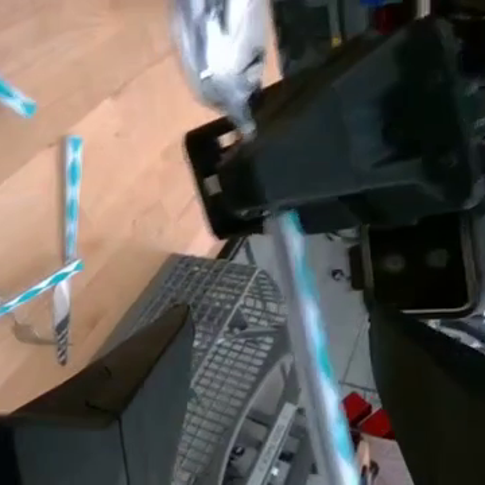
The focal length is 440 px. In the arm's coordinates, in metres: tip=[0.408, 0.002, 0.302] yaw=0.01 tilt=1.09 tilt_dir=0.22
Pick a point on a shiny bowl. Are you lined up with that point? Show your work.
Shiny bowl: at (224, 54)
Spot straight below the gripper: left of the image
Offset right in the image: about 0.006 m
Offset up in the image: about 0.066 m
Image right, in the arm's axes = (cos(yaw), sin(yaw)) = (cos(0.01), sin(0.01)) = (1.000, 0.010)
Image up, in the arm's axes = (-sin(yaw), cos(yaw)) = (-0.010, 1.000)
Move = offset right * image right + offset up * image up = 0.006 * (1.000, 0.010) + 0.066 * (-0.010, 1.000) = (0.005, 0.066) m
Goal = tip + move = (0.408, 0.002) + (0.005, 0.066) = (0.413, 0.068) m
Length of the move = sqrt(0.005^2 + 0.066^2) = 0.066 m
Lined up (within 0.02 m)? 0.066 >= 0.02, so no
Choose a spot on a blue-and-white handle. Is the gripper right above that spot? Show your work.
Blue-and-white handle: at (318, 391)
Spot straight below the gripper: left of the image
Offset right in the image: about 0.011 m
Offset up in the image: about -0.022 m
Image right, in the arm's axes = (cos(yaw), sin(yaw)) = (cos(0.01), sin(0.01)) = (1.000, 0.010)
Image up, in the arm's axes = (-sin(yaw), cos(yaw)) = (-0.010, 1.000)
Move = offset right * image right + offset up * image up = 0.011 * (1.000, 0.010) + (-0.022) * (-0.010, 1.000) = (0.011, -0.022) m
Goal = tip + move = (0.408, 0.002) + (0.011, -0.022) = (0.419, -0.020) m
Length of the move = sqrt(0.011^2 + (-0.022)^2) = 0.025 m
Lined up (within 0.02 m)? 0.025 >= 0.02, so no
